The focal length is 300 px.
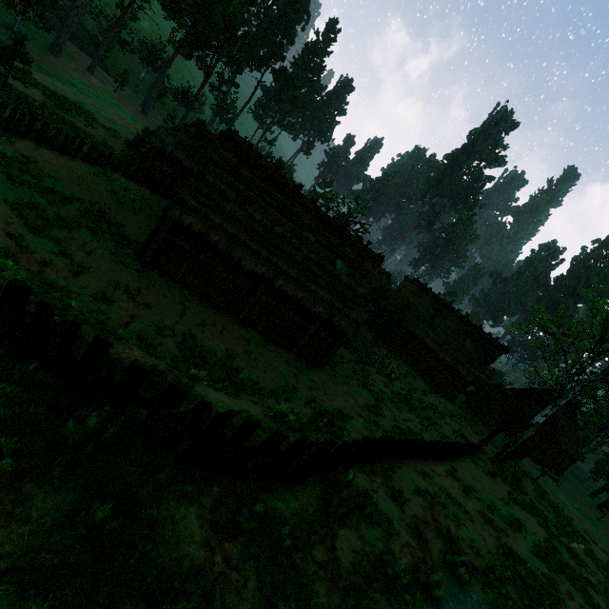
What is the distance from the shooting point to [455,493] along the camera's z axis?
517 inches

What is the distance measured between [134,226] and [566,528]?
3182 cm

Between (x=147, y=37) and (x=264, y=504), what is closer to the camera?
(x=264, y=504)

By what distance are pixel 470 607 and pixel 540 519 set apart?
12916 millimetres

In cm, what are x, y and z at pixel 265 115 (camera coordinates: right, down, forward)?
(-869, -4261, 6869)

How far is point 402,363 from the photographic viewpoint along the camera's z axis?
109 ft

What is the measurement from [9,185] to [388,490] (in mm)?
19746

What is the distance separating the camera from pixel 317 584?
17.6 feet

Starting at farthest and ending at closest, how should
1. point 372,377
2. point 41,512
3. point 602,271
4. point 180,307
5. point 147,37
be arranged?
point 602,271, point 147,37, point 372,377, point 180,307, point 41,512

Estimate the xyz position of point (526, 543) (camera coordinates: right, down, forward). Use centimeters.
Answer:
(955, 1028, 1309)

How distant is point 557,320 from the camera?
24.3 metres

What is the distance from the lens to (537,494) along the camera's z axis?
68.1 ft

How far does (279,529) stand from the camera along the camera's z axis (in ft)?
18.1

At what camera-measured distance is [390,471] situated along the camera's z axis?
1137 cm

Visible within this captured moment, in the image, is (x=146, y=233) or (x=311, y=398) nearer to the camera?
(x=311, y=398)

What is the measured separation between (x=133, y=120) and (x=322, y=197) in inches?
1467

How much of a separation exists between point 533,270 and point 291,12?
80221 mm

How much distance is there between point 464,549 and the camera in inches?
391

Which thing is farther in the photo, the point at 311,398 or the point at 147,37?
the point at 147,37

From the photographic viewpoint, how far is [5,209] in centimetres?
1152

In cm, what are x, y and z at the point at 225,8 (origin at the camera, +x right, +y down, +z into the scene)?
(-1101, -4158, 4272)

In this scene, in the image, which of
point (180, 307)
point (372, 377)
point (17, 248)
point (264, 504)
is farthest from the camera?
point (372, 377)

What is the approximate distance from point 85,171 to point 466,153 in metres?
87.8
